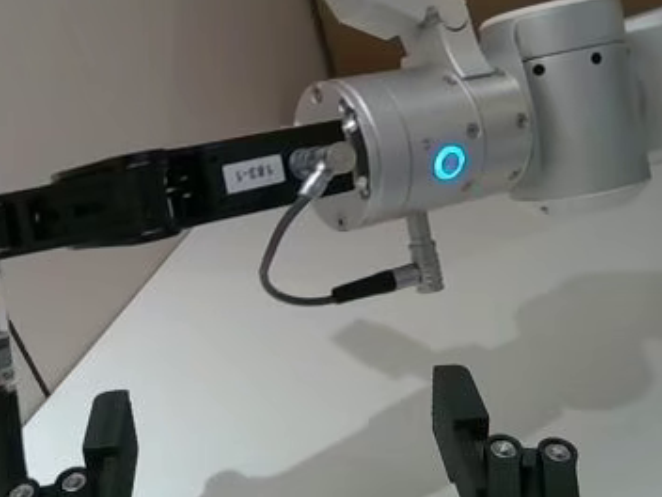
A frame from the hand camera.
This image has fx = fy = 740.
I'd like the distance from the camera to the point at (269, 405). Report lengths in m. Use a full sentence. From where the picture was taken, the point at (269, 405) is about 0.482 m away.
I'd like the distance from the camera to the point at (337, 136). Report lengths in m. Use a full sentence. From where the picture was taken, the point at (337, 136) is about 0.263 m away.
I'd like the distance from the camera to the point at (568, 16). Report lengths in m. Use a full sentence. From where the picture was taken, the point at (568, 16) is about 0.294 m away.
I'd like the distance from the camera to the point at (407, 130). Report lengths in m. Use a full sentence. From where the picture was taken, the point at (407, 130) is about 0.267 m away.
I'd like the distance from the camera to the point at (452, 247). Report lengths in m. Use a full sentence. From where the picture was taken, the point at (452, 247) is about 0.591 m away.
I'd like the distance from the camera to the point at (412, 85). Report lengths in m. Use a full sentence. From where the picture was taken, the point at (412, 85) is about 0.278 m away.
